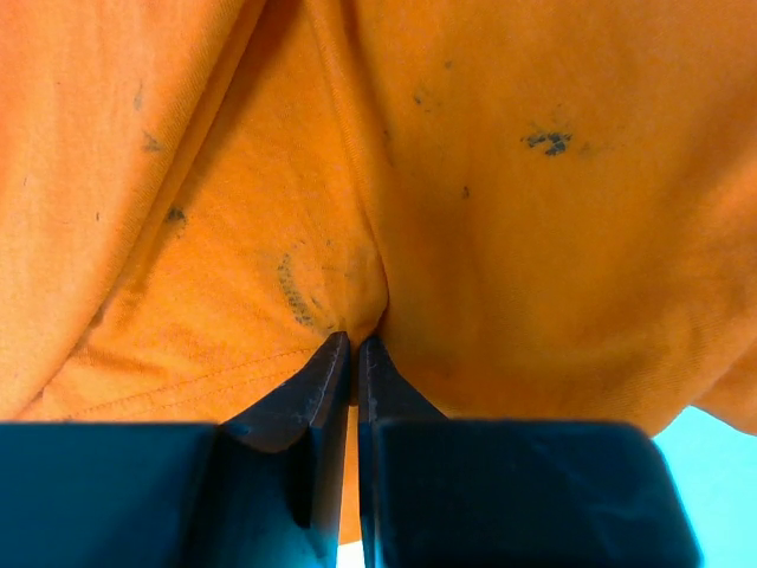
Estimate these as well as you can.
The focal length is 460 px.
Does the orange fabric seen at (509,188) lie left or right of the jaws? Going by the photo, right.
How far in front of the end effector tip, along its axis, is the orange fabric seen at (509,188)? 0.9 centimeters.
